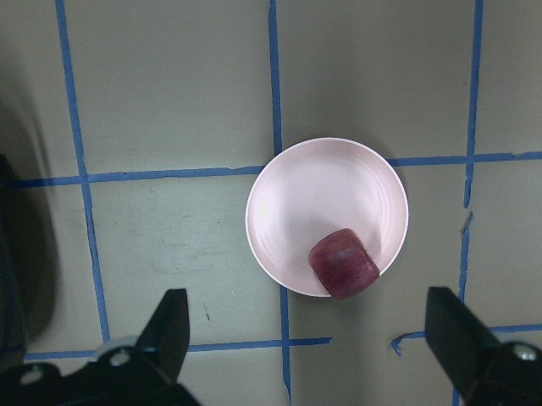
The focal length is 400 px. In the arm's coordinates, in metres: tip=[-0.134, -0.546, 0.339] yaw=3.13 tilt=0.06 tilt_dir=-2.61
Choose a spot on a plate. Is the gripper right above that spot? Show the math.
Plate: pixel (328, 185)
Going straight down, the gripper lands at: (280, 185)
Gap right in the picture ≈ 0.059 m
Gap up in the picture ≈ -0.001 m
Picture right, in the arm's axes = (cos(yaw), sin(yaw)) = (cos(3.13), sin(3.13)) = (-1.000, 0.012)
Picture up, in the arm's axes = (-sin(yaw), cos(yaw)) = (-0.012, -1.000)
Move = gap right × picture right + gap up × picture up = 0.059 × (-1.000, 0.012) + (-0.001) × (-0.012, -1.000) = (-0.059, 0.002) m
Goal = tip + move = (-0.134, -0.546) + (-0.059, 0.002) = (-0.193, -0.544) m
Distance to move = √((-0.059)² + 0.002²) = 0.059 m
Lined up (within 0.02 m)? 0.059 ≥ 0.02, so no
